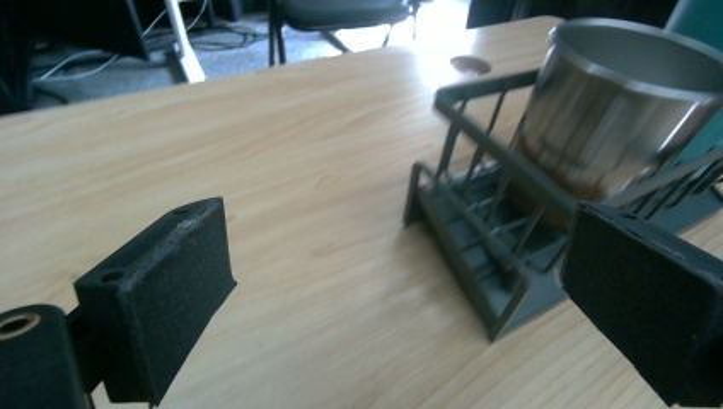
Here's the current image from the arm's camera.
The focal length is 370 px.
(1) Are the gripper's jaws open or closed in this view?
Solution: The gripper's jaws are open, with a wide gap between them.
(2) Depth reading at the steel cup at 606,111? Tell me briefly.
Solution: Close to 15.1 cm.
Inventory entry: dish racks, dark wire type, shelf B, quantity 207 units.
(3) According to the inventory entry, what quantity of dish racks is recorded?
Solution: The entry records 207 units.
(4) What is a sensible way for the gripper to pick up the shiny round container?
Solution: Grip its rim and lift straight up.
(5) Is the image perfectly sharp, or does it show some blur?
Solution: The image shows some blur and looks a little soft.
